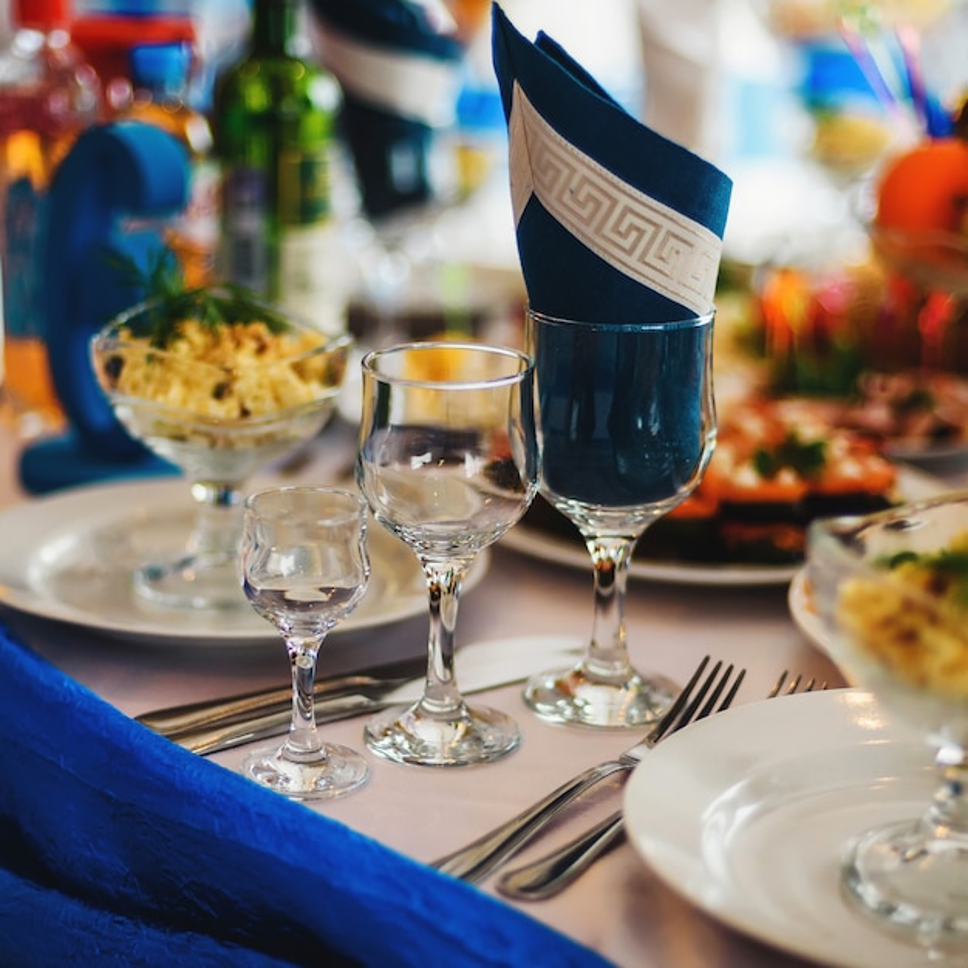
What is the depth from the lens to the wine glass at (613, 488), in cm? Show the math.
Opposite edges: (623, 325), (618, 728)
True span parallel to the image plane ≈ 20.3 cm
Span in the image = √((623 - 618)² + (728 - 325)²) = 403 px
Focal length ≈ 1380 px
Distance = focal length × true span / span in the image = 1380 × 20.3 / 403 = 69.5 cm
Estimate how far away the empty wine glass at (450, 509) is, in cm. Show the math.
Opposite edges: (447, 343), (447, 767)
True span parallel to the image plane ≈ 20.3 cm
Span in the image = 767 - 343 = 424 px
Distance = focal length × true span / span in the image = 1380 × 20.3 / 424 = 66.1 cm
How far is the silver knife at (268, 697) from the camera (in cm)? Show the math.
Opposite edges: (148, 727), (426, 670)
True span parallel to the image plane ≈ 14.7 cm
Span in the image = √((426 - 148)² + (727 - 670)²) = 284 px
Distance = focal length × true span / span in the image = 1380 × 14.7 / 284 = 71.4 cm
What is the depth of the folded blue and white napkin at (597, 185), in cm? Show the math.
Opposite edges: (498, 5), (537, 312)
True span parallel to the image plane ≈ 15.0 cm
Span in the image = √((537 - 498)² + (312 - 5)²) = 309 px
Distance = focal length × true span / span in the image = 1380 × 15.0 / 309 = 67.0 cm
